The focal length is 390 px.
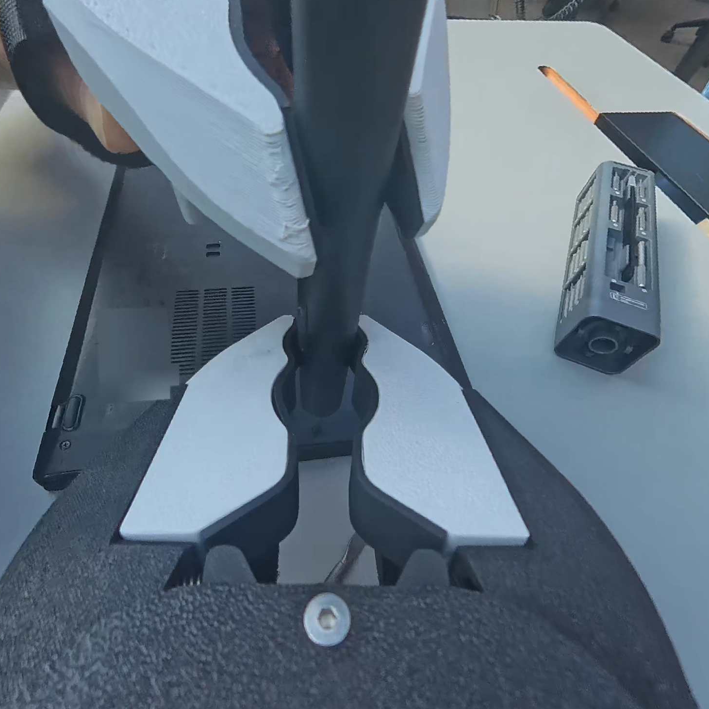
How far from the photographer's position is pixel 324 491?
18.7 cm

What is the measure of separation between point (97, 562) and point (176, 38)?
79 mm

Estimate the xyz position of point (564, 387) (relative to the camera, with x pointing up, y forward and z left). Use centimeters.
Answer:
(-1.9, 23.7, -12.0)

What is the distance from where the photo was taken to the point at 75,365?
0.626ft

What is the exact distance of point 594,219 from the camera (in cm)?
27.5

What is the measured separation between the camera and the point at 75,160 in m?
0.30

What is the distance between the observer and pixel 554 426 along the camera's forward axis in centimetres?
22.2

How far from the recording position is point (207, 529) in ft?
0.20

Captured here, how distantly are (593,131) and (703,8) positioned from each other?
15.690ft

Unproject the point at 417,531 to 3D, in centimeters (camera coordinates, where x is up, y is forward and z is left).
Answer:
(-3.0, 6.7, -1.0)

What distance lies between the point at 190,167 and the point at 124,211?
0.813 ft

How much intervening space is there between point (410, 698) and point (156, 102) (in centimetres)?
8.4

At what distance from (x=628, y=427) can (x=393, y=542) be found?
21.1 centimetres

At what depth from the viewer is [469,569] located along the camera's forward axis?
6.2 cm

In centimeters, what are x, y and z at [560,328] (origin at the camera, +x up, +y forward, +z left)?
(1.6, 24.6, -12.3)

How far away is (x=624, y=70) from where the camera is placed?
514mm

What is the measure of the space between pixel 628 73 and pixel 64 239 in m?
0.66

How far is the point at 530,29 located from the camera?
56.7cm
